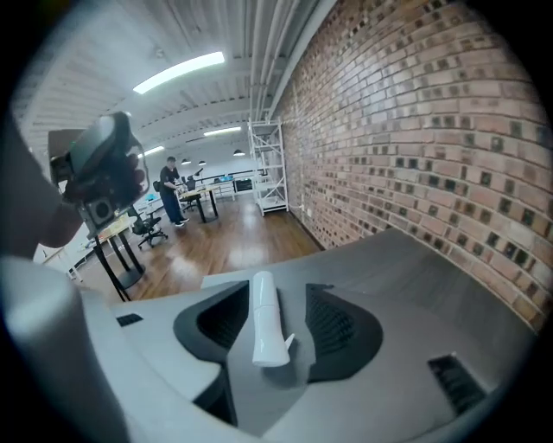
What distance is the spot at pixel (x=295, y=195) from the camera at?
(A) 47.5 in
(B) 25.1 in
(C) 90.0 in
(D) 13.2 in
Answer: C
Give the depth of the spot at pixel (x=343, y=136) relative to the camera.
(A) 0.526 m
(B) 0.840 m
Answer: B
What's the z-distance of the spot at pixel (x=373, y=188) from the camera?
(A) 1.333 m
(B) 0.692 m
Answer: B
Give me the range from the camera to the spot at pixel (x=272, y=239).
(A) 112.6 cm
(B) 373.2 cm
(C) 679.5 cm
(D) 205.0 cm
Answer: D
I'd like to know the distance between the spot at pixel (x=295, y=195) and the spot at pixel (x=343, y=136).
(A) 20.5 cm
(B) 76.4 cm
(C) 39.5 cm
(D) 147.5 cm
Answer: D
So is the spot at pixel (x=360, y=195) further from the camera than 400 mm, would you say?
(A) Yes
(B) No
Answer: A
